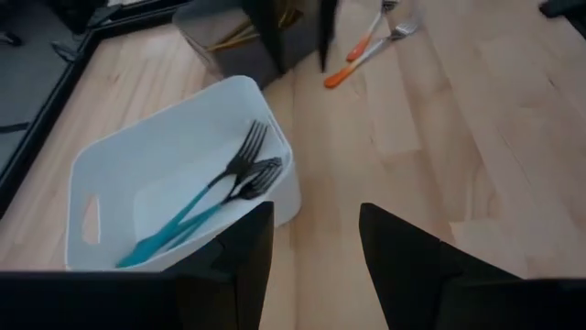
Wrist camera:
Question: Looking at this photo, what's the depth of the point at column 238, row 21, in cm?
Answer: 48.4 centimeters.

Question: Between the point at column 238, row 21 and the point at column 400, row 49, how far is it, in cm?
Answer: 26.5 centimeters.

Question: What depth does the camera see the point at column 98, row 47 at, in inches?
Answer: 22.2 inches.

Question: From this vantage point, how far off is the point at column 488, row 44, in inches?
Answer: 13.9 inches.

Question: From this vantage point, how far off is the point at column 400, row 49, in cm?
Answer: 38.2 centimeters.

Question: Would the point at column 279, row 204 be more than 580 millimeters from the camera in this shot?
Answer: No.

